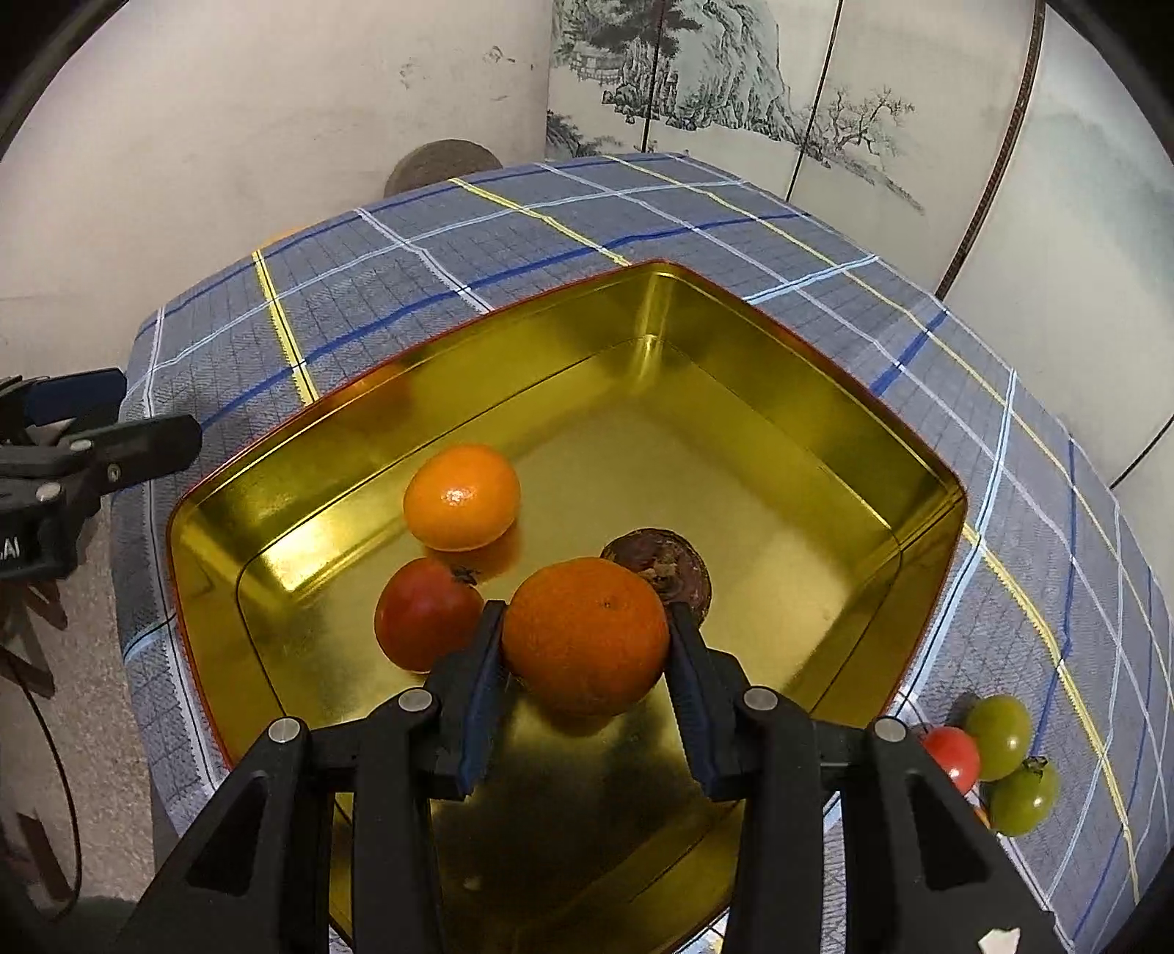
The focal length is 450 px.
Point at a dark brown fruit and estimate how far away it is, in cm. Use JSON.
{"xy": [672, 562], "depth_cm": 12.9}
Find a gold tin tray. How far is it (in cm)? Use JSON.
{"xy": [844, 382], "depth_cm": 15.8}
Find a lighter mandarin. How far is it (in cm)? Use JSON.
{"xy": [461, 497], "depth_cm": 13.4}
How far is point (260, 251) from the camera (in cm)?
29.6
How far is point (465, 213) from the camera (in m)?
0.33
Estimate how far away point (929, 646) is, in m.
0.14
